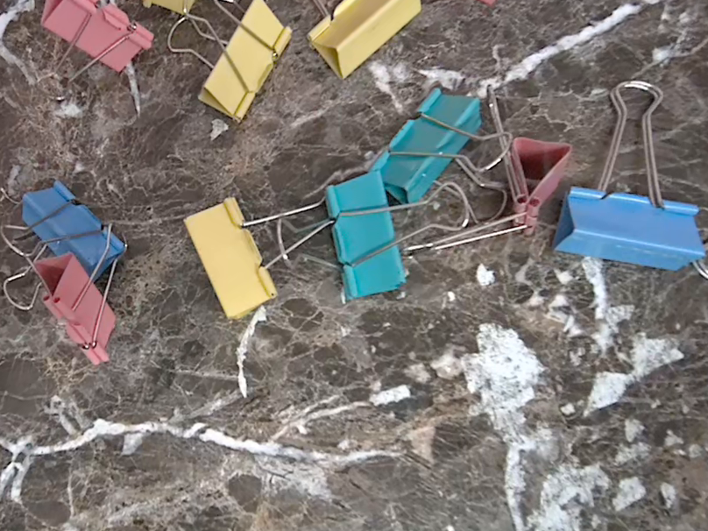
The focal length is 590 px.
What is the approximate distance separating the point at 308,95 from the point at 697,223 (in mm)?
183

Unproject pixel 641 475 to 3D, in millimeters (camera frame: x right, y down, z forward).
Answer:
(117, 86, 298)

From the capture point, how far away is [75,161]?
29.0 centimetres

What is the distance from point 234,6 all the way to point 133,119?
7.8 centimetres

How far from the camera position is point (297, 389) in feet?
0.937

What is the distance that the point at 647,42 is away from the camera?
331 millimetres

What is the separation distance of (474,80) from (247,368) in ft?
0.565

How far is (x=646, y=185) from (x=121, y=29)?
0.835ft

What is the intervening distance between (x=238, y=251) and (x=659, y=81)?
0.208 metres

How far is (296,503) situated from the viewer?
0.909 feet

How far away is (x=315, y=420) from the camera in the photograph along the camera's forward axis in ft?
0.933

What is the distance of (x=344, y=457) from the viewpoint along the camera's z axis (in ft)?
0.929

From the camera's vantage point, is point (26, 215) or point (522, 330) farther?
point (522, 330)

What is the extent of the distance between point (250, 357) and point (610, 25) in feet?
0.742

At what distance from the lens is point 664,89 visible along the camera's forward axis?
32.8cm

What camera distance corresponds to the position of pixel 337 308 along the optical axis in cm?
29.4

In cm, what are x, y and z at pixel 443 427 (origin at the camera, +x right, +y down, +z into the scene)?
(3.7, 7.0, 29.1)

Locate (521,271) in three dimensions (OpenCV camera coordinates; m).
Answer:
(0.072, 0.003, 0.307)

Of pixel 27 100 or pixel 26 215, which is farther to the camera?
pixel 27 100

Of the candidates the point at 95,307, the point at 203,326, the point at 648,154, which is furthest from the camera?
the point at 648,154

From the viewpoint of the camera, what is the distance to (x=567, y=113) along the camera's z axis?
0.322 meters

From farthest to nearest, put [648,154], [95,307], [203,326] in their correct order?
1. [648,154]
2. [203,326]
3. [95,307]

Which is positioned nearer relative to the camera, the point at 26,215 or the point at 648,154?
the point at 26,215
